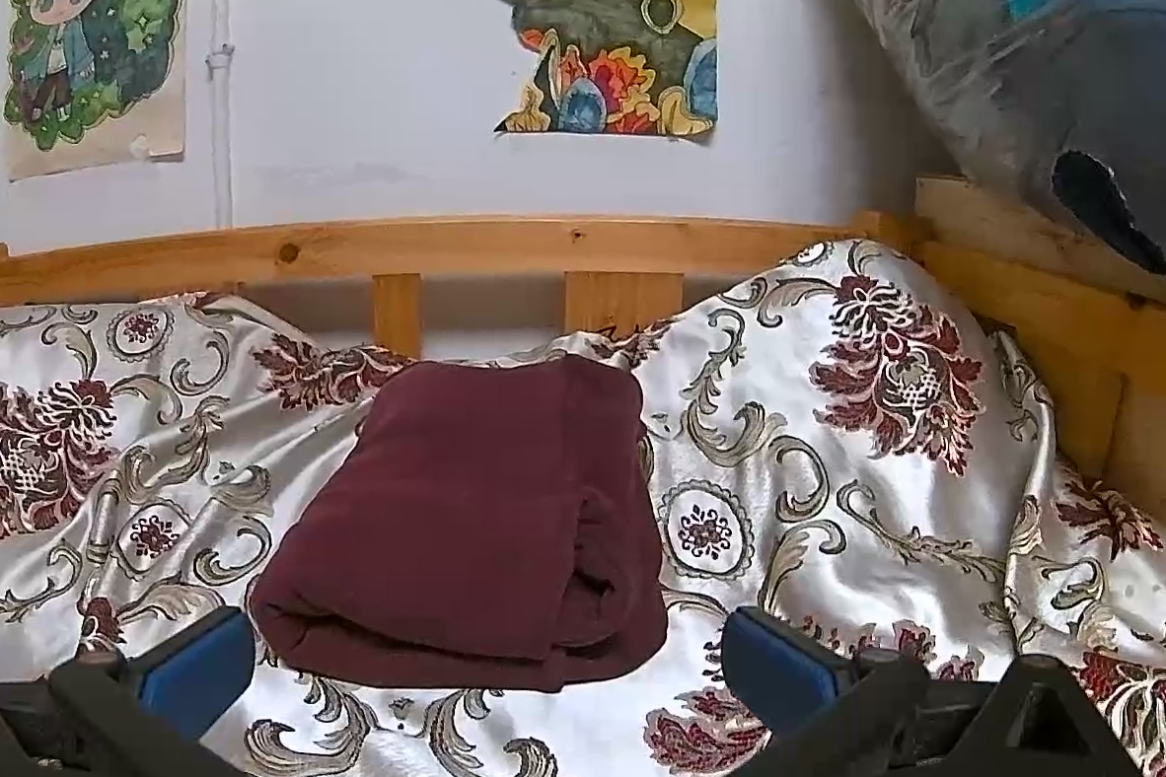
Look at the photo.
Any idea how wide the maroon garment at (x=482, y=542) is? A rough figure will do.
approximately 21 cm
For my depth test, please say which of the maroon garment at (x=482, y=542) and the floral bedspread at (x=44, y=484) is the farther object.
the floral bedspread
